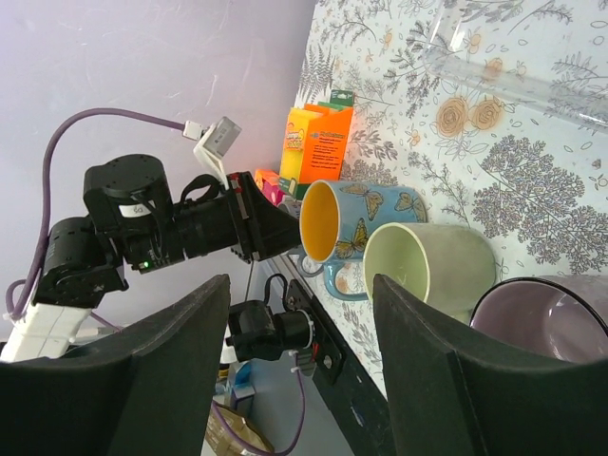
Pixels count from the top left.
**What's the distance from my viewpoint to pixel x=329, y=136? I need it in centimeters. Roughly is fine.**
Estimated at 53 cm.

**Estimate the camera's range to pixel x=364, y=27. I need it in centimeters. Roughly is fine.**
Somewhere near 50 cm.

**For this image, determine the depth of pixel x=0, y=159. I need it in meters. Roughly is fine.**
About 0.60 m from the camera.

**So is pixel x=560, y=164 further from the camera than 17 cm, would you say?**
Yes

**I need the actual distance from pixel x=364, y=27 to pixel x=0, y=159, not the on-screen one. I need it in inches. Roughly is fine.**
Just about 24 in.

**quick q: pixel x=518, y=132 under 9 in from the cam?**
No

